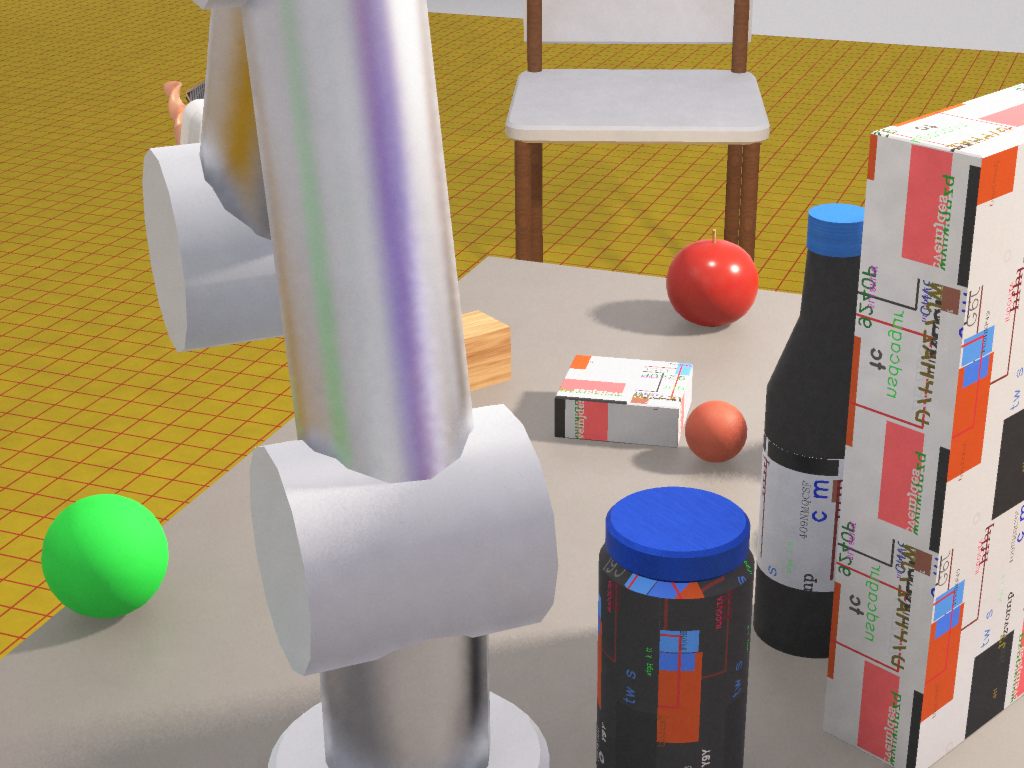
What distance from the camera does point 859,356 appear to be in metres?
0.706

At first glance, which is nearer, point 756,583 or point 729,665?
point 729,665

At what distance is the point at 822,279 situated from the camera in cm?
78.1

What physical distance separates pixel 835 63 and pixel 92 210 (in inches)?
96.29

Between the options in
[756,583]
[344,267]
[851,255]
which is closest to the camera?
[344,267]

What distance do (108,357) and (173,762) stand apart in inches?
91.48

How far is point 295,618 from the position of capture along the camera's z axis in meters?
0.645

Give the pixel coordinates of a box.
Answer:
(624, 401)

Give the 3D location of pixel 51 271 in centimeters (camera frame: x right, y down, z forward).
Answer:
(-96.7, -23.6, 343.9)

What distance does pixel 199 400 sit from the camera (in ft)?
9.285

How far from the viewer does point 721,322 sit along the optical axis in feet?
4.090

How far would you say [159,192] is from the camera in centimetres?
73.6

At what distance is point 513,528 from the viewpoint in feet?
2.109

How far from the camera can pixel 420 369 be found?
632 millimetres

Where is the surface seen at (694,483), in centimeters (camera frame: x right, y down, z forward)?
(11.4, 6.2, 102.7)

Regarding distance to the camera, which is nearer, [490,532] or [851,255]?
[490,532]

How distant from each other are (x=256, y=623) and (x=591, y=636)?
0.181m

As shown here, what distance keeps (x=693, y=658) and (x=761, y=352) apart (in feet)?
1.825

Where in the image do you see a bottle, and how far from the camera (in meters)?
(808, 443), 0.799 meters
